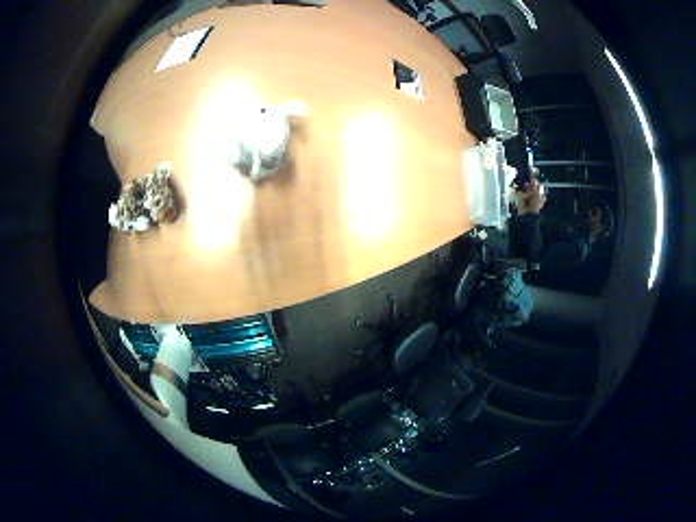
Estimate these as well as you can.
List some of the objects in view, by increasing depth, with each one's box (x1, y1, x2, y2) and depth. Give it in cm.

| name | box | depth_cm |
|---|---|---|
| black chair | [391, 322, 439, 378] | 104.9 |
| black chair | [455, 261, 483, 313] | 157.5 |

